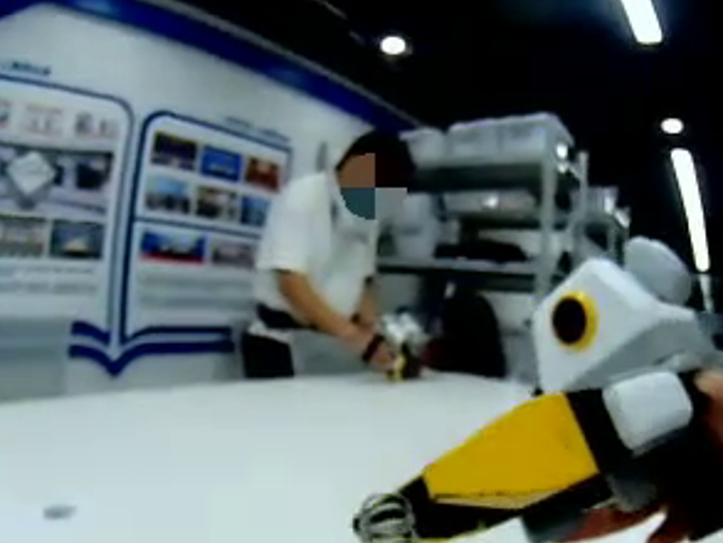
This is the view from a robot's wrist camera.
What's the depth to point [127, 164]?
2.24 meters
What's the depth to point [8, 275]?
1.81 meters
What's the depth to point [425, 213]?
3.13 meters
